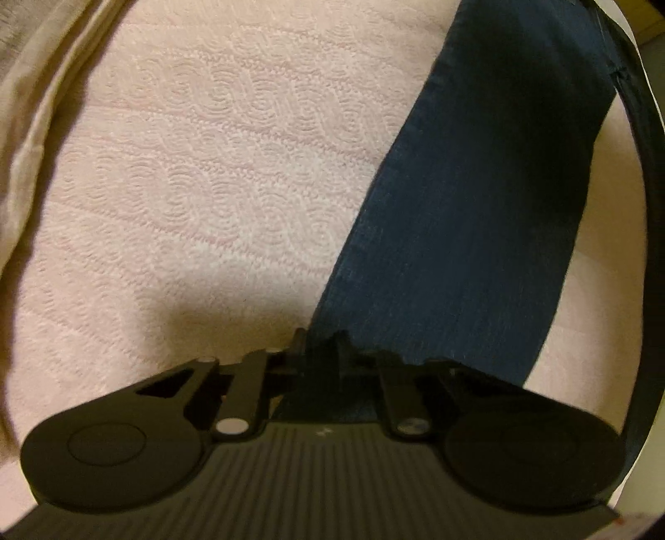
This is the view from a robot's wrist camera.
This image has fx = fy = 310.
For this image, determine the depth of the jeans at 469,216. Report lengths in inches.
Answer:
I'd estimate 6.1 inches.
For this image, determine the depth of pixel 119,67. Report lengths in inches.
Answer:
I'd estimate 4.7 inches.
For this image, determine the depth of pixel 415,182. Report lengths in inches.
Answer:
I'd estimate 5.9 inches.
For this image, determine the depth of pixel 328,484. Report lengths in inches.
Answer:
I'd estimate 1.9 inches.
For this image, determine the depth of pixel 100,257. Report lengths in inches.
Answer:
I'd estimate 4.8 inches.
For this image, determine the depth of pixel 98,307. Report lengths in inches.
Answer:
I'd estimate 4.8 inches.
